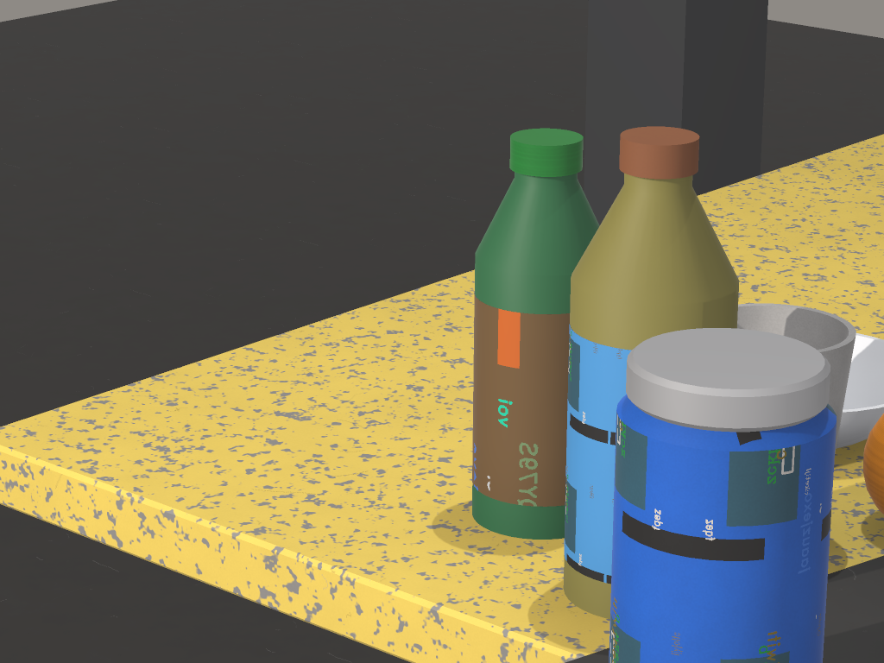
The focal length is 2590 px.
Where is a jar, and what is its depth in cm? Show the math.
Pixel: (722, 500)
Opposite edges: (613, 493), (831, 500)
Apparent span = √((831 − 613)² + (500 − 493)²) = 218 px
True span ≈ 7.4 cm
Distance from the camera = focal length × true span / apparent span = 2590 × 7.4 / 218 = 87.9 cm
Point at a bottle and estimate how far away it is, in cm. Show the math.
Pixel: (527, 337)
Opposite edges: (503, 534), (550, 128)
Apparent span = √((550 − 503)² + (534 − 128)²) = 409 px
True span ≈ 17.2 cm
Distance from the camera = focal length × true span / apparent span = 2590 × 17.2 / 409 = 108.9 cm
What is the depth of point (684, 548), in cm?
87.2
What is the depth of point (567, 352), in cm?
106.6
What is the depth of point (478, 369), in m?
1.086
